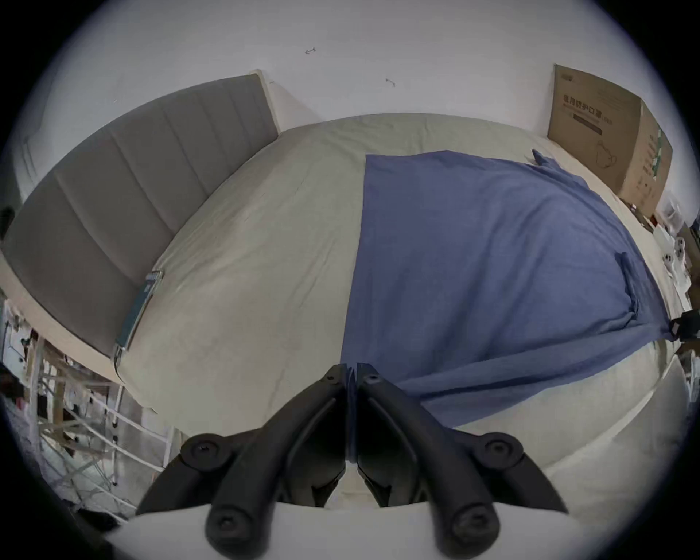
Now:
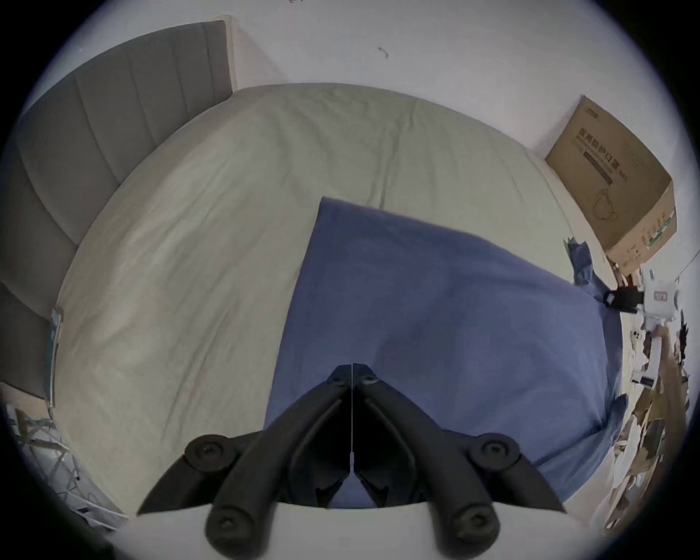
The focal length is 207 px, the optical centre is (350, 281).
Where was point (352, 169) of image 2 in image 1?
[398, 160]
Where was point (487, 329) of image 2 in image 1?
[507, 219]
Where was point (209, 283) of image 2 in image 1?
[329, 213]
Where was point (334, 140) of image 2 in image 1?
[379, 148]
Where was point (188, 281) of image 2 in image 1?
[312, 215]
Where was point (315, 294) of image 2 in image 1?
[398, 207]
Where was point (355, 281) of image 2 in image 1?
[418, 201]
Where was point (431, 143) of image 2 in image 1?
[444, 140]
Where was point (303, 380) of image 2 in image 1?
[402, 240]
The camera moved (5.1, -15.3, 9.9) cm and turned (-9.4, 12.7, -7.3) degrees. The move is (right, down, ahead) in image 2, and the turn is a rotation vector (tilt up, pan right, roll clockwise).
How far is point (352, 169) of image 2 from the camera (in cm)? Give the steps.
Same point in image 1: (398, 160)
Lens distortion: too large to triangulate
Depth ≈ 25.2 cm
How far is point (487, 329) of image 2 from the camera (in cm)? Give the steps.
Same point in image 1: (507, 219)
Lens distortion: too large to triangulate
Depth ≈ 17.2 cm
